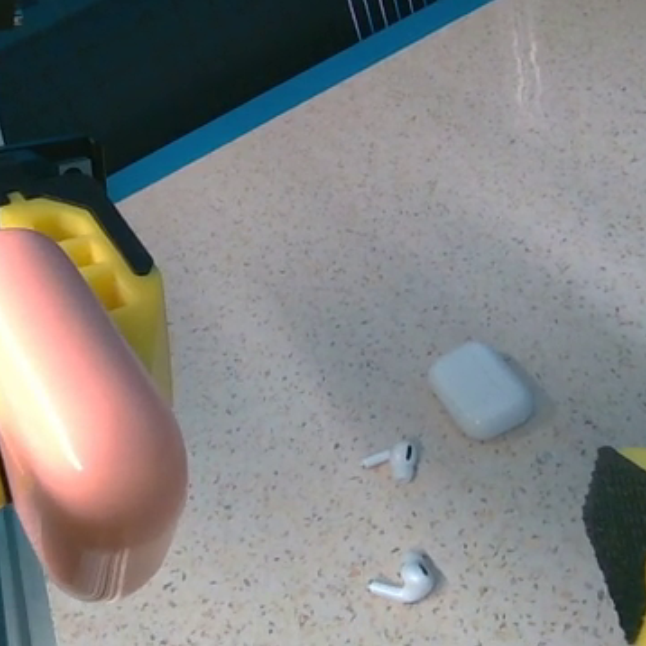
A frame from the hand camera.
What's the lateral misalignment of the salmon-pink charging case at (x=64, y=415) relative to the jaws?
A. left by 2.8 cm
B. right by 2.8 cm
A. left by 2.8 cm

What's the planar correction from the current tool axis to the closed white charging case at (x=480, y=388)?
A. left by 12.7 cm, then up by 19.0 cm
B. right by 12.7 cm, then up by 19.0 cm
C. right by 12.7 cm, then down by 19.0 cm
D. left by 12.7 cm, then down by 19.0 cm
C. right by 12.7 cm, then down by 19.0 cm

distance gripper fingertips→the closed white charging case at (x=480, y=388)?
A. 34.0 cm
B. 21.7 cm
A. 34.0 cm

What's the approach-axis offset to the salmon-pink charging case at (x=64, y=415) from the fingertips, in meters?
0.007 m

